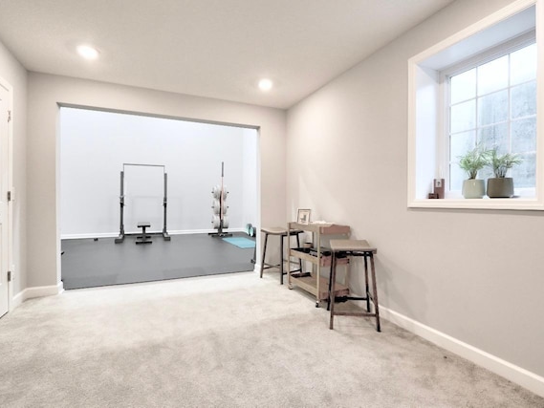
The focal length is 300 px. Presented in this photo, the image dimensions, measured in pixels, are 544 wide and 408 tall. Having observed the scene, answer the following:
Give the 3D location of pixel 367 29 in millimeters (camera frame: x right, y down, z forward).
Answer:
(779, -1417, 2399)

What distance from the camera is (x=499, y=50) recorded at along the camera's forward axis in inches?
78.4

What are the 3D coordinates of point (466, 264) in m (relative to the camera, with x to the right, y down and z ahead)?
(1.30, 0.40, 1.96)

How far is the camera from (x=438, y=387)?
1.63 m

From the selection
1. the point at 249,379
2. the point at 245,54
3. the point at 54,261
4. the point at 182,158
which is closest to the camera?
the point at 249,379

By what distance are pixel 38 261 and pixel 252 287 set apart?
7.68 ft

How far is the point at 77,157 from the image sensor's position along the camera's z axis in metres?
7.89

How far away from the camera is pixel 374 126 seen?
2.75 meters

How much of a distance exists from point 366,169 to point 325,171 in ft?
2.41

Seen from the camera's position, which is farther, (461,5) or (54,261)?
(54,261)

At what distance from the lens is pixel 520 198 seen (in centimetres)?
172

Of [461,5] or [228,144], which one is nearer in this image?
[461,5]

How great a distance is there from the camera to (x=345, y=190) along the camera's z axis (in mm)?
3159

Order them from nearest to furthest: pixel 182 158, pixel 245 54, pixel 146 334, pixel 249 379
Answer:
pixel 249 379 < pixel 146 334 < pixel 245 54 < pixel 182 158

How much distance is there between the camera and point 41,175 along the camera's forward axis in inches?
133

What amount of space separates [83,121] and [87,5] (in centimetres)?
680

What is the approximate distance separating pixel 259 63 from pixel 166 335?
103 inches

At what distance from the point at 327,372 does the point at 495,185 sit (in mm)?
1573

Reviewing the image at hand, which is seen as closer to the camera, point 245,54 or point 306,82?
point 245,54

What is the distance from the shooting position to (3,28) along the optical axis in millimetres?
2503

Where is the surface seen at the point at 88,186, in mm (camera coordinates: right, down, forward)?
(-4737, -445, 7998)

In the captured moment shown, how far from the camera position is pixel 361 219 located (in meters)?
2.92

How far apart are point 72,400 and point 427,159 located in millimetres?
2781
